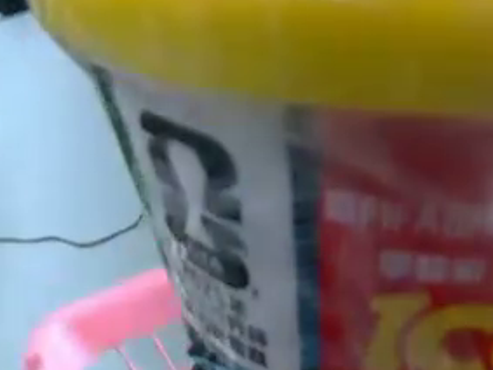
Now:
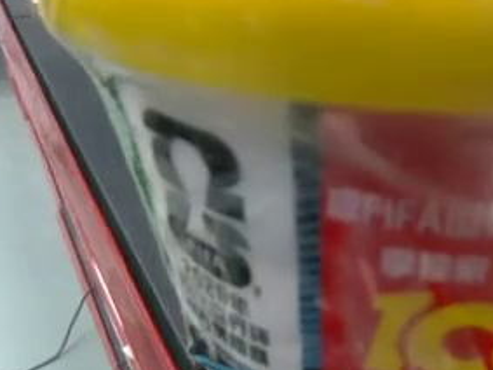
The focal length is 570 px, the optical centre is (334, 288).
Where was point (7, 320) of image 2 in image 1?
[98, 192]
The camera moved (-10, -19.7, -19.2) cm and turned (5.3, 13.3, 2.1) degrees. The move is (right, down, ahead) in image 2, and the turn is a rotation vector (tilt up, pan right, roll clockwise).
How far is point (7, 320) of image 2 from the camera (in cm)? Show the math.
In image 1: (98, 192)
Lens distortion: small
Without the rotation = (98, 192) rotated by (-5.3, -13.3, -2.1) degrees = (-76, 249)
Disparity in x = -76 - 7 = -83 px
Pixels from centre = -76 - 334 = -410 px
Depth = (focal length * move right - pixels from centre * move ahead) / disparity = (570 * (-10) - (-410) * (-19.2)) / (-83) = (-5700 - 7872) / (-83) = -13572 / (-83) = 163.5 cm
